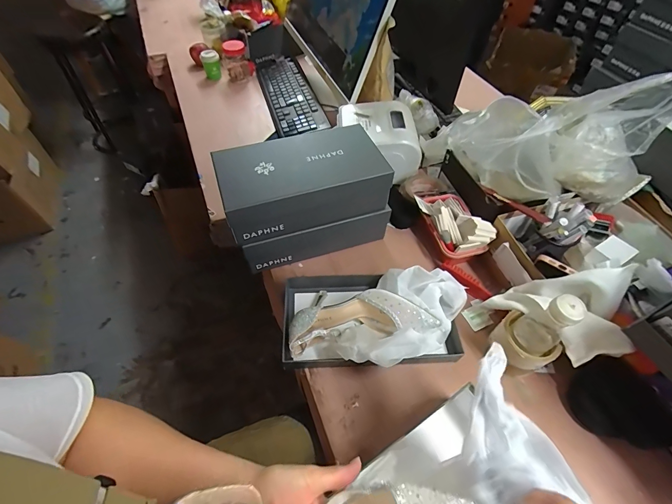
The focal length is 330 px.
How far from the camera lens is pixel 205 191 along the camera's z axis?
2.661ft

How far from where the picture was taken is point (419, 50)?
1.012 meters

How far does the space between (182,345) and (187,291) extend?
0.924 feet

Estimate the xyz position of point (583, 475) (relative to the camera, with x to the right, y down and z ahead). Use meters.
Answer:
(0.365, 0.329, 0.492)

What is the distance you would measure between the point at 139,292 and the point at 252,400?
2.188 feet

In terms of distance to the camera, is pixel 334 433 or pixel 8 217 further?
pixel 8 217

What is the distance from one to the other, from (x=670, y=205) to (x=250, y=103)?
113.2 centimetres

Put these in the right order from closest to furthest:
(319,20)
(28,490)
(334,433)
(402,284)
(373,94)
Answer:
(28,490), (334,433), (402,284), (373,94), (319,20)

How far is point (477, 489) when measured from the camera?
1.094 feet

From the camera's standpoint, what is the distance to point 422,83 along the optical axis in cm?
95.9

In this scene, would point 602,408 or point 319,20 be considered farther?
point 319,20

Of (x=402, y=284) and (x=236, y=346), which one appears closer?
(x=402, y=284)

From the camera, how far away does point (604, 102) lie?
1.956 ft

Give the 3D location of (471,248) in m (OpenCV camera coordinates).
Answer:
(0.262, -0.008, 0.646)

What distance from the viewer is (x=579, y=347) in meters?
0.502

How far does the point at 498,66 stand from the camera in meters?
1.723

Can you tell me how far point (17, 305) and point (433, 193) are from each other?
5.252 feet

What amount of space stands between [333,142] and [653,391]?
63.8 cm

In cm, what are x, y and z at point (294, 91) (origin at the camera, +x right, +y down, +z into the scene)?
(-12.6, -49.5, 102.7)

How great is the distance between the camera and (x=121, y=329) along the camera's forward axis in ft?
4.456

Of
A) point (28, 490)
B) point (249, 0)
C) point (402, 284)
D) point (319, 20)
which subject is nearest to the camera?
point (28, 490)

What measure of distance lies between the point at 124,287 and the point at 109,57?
115.7 centimetres

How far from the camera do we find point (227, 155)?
593 mm
